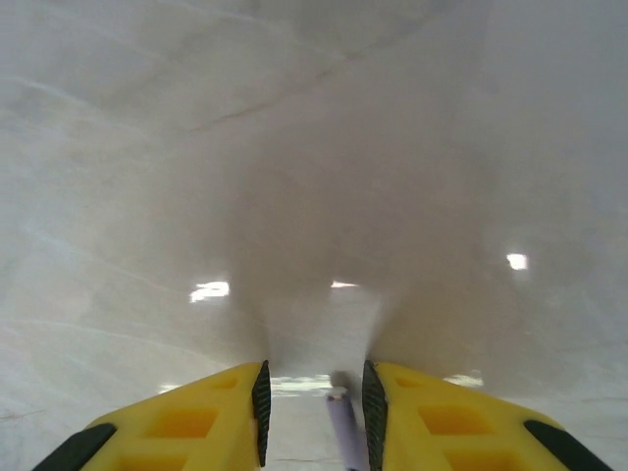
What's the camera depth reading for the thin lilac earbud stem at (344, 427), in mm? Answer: 99 mm
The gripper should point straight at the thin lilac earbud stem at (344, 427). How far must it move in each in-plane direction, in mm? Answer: right by 8 mm and down by 15 mm
